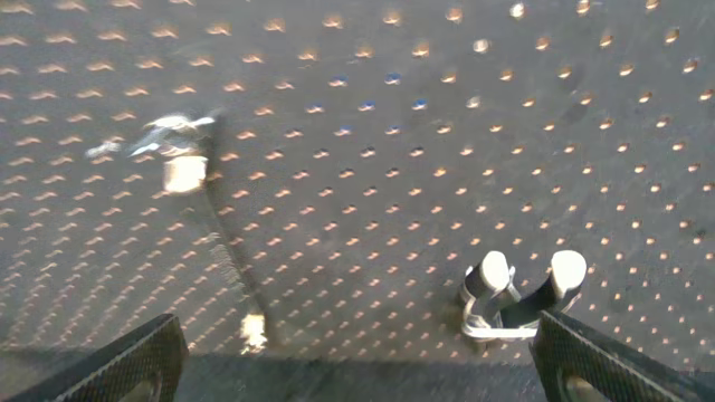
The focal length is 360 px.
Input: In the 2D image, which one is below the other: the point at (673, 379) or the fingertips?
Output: The point at (673, 379)
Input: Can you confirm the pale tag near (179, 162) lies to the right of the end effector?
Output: No
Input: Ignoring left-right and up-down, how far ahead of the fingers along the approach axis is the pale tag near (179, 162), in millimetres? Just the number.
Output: 90
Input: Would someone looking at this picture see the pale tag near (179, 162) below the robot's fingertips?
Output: No
